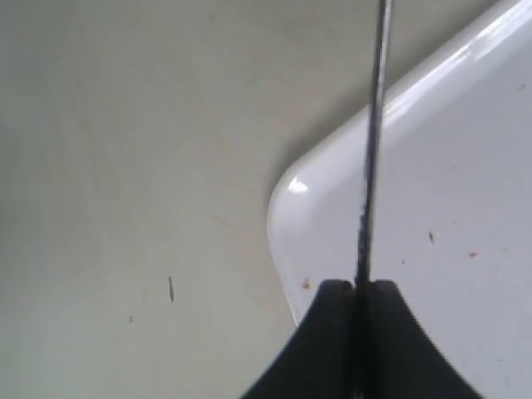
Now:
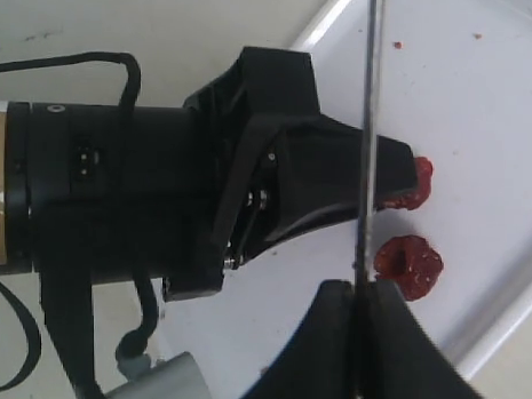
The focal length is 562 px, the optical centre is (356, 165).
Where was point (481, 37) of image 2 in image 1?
out of view
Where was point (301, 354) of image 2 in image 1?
on the gripper
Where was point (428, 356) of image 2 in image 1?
on the gripper
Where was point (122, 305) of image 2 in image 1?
[252, 249]
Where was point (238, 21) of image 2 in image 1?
out of view
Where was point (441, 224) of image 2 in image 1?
out of view
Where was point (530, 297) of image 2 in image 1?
out of view
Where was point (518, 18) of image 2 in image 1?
out of view
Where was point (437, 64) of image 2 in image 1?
out of view
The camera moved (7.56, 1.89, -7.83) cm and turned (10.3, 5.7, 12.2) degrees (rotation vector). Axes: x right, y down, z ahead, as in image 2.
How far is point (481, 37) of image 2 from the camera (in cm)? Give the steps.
In image 1: out of view, so can't triangulate
Depth ≈ 26.9 cm
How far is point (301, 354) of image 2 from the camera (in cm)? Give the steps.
In image 1: it moves with the camera, so can't triangulate
Depth ≈ 8.6 cm
